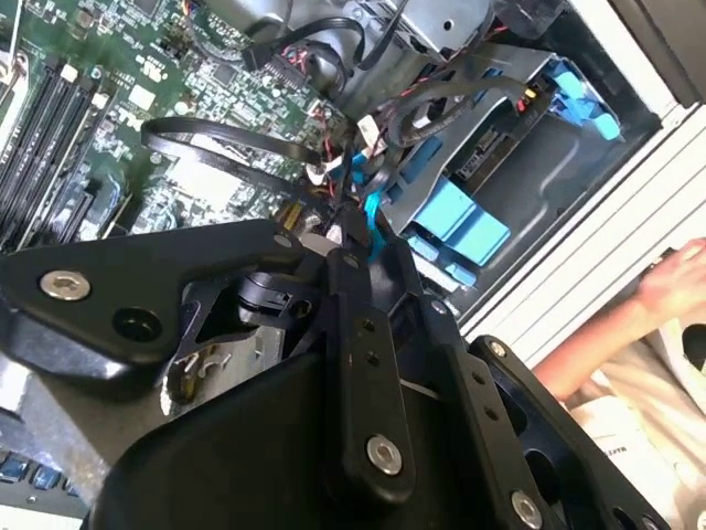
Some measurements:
**Judging by depth only, is the spot at pixel 617,125 nearer to the viewer than the spot at pixel 131,223? Return JSON.**
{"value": true}

**Judging by depth only, is the spot at pixel 388,459 nearer to the viewer than the spot at pixel 152,56? Return JSON.**
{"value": true}

**Judging by depth only, is the spot at pixel 506,130 nearer to the viewer than the spot at pixel 319,299? Return JSON.**
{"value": false}

**From this vantage point, how far off is the spot at pixel 170,163? (Unit: inches) Return JSON.**
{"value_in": 12.5}

**Next, the distance between the spot at pixel 617,125 and the spot at pixel 152,56. (Unit: inches) Return JSON.**
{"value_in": 10.9}

**How much distance lies between the spot at pixel 388,459 and the spot at pixel 506,130, point to point? (Unit: inches) Return JSON.**
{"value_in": 7.4}

